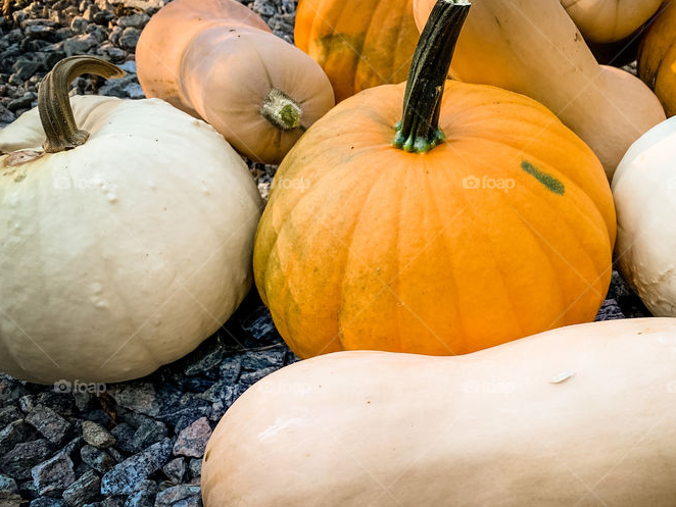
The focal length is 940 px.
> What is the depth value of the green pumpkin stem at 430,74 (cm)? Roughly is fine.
Estimated at 49cm.
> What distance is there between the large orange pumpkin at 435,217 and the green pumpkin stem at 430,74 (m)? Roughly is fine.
Roughly 0.07m in a straight line.
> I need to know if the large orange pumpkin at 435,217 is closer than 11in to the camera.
No
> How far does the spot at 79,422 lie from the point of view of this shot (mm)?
The camera is 527mm from the spot at 79,422.
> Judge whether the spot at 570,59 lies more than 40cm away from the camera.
Yes
